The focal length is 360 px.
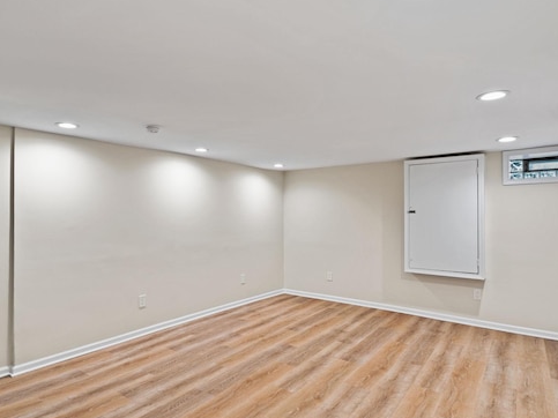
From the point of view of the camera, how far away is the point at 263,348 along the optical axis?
142 inches

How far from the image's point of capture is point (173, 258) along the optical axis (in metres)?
4.28

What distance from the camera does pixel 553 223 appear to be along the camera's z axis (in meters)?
4.19

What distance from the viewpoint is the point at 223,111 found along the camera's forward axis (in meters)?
2.62

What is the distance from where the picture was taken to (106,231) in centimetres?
358

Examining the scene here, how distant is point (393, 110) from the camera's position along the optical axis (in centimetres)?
267

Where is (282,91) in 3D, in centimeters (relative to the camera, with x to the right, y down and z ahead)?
(1, -72, 223)

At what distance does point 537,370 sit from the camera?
3.31m

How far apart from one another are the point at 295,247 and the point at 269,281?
724mm

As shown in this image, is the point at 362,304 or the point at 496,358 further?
the point at 362,304

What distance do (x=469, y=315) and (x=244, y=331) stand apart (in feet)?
9.29

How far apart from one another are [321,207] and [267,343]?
8.78 feet

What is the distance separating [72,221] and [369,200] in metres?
3.96

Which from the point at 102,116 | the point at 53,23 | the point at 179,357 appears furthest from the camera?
the point at 179,357

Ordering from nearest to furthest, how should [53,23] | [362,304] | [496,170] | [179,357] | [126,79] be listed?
[53,23] → [126,79] → [179,357] → [496,170] → [362,304]

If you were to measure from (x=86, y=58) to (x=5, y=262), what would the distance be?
7.18 ft

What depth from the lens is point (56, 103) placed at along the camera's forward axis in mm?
2341

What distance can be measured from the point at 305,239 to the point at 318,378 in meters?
3.18

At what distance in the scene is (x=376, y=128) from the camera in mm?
3239

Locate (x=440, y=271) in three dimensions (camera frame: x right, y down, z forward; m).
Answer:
(2.05, 0.81, 4.72)

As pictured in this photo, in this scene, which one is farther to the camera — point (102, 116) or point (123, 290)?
point (123, 290)

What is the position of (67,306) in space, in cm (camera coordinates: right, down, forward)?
(-204, 94, 324)

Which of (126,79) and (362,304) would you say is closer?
(126,79)
